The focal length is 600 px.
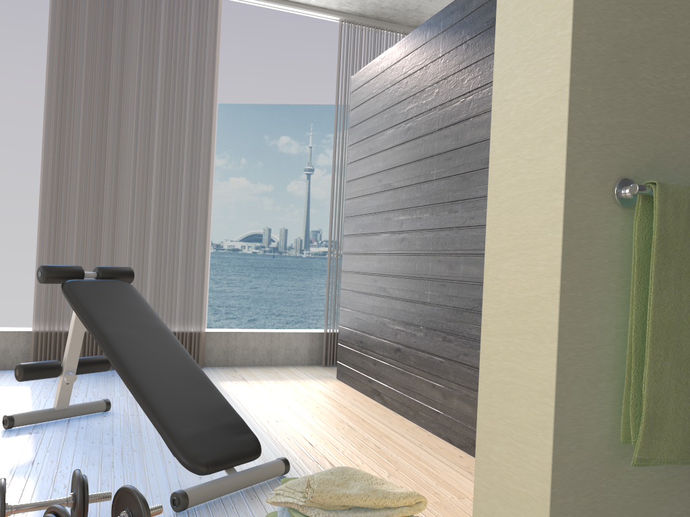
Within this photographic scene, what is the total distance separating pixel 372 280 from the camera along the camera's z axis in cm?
371

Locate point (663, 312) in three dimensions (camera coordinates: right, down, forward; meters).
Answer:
(0.47, 0.08, 0.89)

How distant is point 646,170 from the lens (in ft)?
3.13

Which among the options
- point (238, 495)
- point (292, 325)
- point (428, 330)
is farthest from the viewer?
point (292, 325)

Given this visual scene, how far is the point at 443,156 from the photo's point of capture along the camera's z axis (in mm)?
2970

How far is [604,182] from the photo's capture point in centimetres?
92

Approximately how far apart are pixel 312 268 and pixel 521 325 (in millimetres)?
33137

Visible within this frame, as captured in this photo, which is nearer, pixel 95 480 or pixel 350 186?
pixel 95 480

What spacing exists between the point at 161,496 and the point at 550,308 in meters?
1.63

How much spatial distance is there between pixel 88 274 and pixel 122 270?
16cm

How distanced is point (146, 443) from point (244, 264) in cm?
3247

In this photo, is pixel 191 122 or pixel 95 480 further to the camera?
pixel 191 122

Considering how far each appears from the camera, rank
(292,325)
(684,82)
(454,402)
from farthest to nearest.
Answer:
(292,325) > (454,402) > (684,82)

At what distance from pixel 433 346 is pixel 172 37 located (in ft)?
9.57

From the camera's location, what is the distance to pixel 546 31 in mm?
951

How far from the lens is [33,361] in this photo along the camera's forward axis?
155 inches

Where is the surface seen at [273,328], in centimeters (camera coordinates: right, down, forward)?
(-409, 401, 3434)

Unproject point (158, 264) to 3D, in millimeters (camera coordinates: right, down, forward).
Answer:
(-1313, 40, 4210)

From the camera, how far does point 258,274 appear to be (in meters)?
34.5

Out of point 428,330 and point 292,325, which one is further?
point 292,325

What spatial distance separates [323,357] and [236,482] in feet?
8.57

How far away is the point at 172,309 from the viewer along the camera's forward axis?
4.25 metres

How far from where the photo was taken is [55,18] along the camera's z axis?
13.0 feet
